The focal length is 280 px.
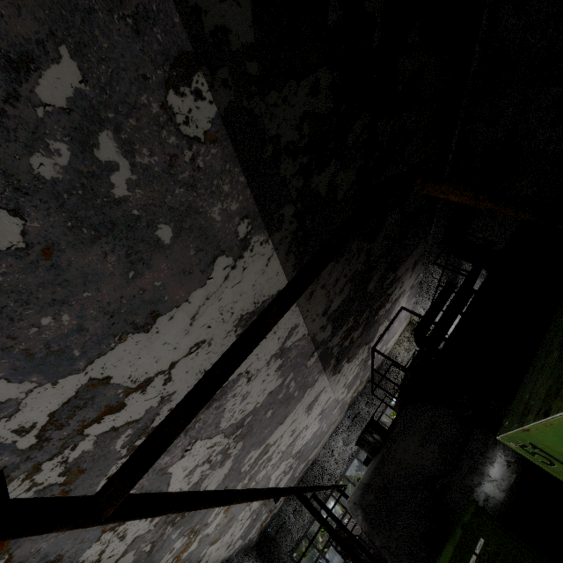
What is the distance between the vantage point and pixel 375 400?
1981 centimetres

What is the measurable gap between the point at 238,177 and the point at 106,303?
2.46 metres

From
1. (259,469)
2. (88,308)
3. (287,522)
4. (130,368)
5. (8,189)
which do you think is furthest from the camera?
(287,522)

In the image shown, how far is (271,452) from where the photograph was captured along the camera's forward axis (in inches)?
439

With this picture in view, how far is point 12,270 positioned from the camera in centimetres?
269

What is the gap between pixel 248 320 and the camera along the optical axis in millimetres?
5945

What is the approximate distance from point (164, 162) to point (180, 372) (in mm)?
3578

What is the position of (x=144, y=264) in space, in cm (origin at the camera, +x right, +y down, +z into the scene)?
(-178, -22, 366)

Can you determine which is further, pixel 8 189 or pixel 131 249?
pixel 131 249

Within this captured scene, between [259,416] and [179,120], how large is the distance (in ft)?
26.6

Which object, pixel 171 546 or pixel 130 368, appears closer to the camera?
pixel 130 368

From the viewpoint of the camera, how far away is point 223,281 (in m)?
4.88

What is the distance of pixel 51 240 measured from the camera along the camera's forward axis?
9.22 ft

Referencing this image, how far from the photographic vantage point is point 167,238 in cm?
373

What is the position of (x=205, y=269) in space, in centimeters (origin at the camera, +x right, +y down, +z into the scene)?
(-120, -19, 445)

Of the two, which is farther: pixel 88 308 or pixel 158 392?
pixel 158 392

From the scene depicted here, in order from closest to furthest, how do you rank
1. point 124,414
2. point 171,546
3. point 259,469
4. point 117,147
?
point 117,147
point 124,414
point 171,546
point 259,469

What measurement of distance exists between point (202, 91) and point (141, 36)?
74 cm

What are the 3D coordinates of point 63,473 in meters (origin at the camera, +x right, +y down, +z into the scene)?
(-3.24, 2.86, 4.19)

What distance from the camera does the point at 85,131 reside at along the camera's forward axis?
2.63 meters

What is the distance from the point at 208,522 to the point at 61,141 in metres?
11.6

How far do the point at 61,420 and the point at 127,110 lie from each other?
13.0 ft

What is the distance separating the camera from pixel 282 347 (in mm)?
7734
